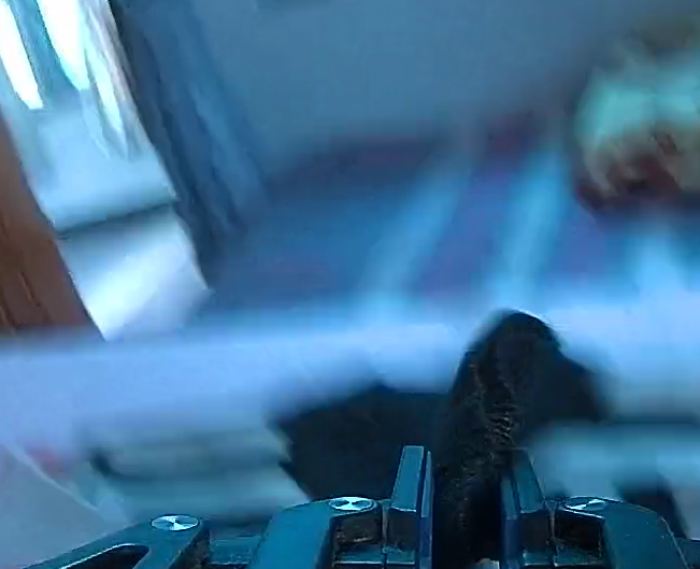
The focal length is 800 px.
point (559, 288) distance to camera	0.99 m.
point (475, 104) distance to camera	1.73 m.
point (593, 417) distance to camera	0.32 m.
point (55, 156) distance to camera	3.74 m.
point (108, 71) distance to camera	3.52 m.
